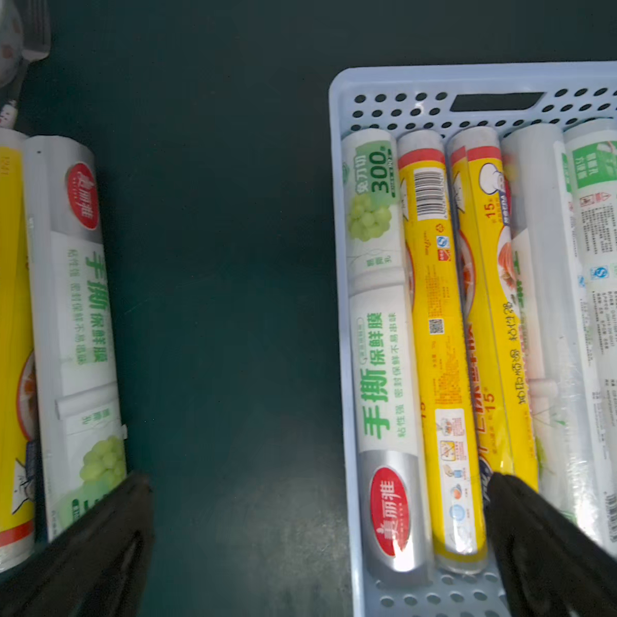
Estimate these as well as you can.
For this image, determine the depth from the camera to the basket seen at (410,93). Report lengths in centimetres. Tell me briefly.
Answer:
It's 24.7 cm away.
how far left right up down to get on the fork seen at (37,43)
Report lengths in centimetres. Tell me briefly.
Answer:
About 26.2 cm left and 14.0 cm up.
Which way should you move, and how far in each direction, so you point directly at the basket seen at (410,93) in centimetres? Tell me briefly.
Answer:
Just 6.1 cm right and 9.9 cm up.
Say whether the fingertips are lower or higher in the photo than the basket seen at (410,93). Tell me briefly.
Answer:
The fingertips are lower in the photo.
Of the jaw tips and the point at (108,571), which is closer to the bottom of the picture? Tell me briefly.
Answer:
The point at (108,571) is closer to the bottom edge than the jaw tips.
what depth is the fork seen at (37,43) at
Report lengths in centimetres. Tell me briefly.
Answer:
Its depth is about 31.4 cm.
